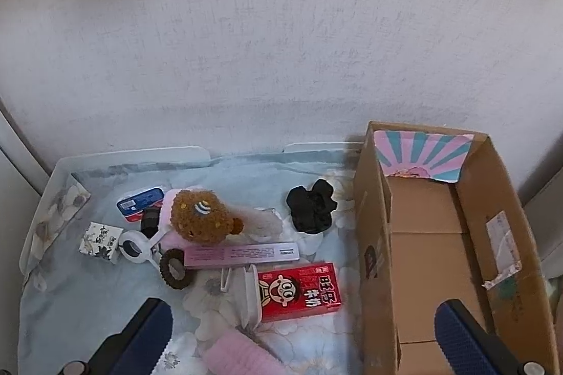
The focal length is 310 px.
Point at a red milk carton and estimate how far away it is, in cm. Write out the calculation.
Location: (302, 290)
Opposite edges: (261, 296), (338, 285)
Span in pixels = sqrt((338 - 261)^2 + (296 - 285)^2) = 78 px
Actual span ≈ 8.2 cm
Distance from the camera = focal length * actual span / span in pixels = 310 * 8.2 / 78 = 32.6 cm
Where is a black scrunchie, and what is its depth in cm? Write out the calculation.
Location: (312, 203)
Opposite edges: (289, 215), (334, 201)
Span in pixels = sqrt((334 - 289)^2 + (215 - 201)^2) = 47 px
Actual span ≈ 5.5 cm
Distance from the camera = focal length * actual span / span in pixels = 310 * 5.5 / 47 = 36.3 cm
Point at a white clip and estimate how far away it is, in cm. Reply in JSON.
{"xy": [135, 247], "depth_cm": 36.1}
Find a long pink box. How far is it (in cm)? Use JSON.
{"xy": [240, 255], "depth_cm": 35.4}
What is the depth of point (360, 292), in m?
0.346
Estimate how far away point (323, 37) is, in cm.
28.9
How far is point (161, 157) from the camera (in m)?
0.425
